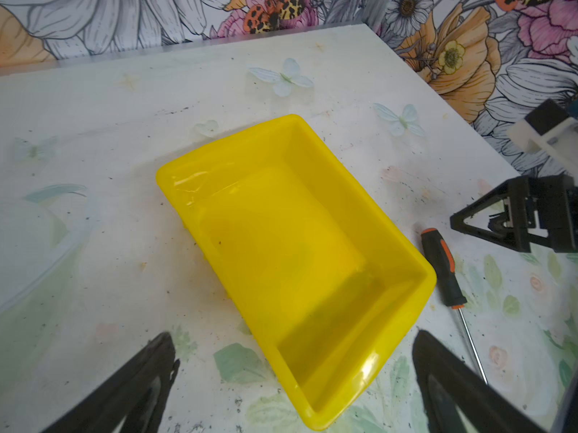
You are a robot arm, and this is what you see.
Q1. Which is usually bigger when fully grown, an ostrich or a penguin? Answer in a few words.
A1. An ostrich

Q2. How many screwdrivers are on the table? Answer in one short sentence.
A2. There is one screwdriver on the table.

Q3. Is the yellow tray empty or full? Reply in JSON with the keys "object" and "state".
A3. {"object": "yellow tray", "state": "empty"}

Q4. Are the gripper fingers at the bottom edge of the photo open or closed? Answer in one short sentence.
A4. The gripper is open.

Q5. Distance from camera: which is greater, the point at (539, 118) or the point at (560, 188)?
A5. The point at (539, 118) is more distant.

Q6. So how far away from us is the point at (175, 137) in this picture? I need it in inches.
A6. The camera is 13.4 inches from the point at (175, 137).

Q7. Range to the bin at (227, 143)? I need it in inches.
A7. The depth is 10.2 inches.

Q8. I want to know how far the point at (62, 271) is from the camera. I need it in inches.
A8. Its depth is about 9.7 inches.

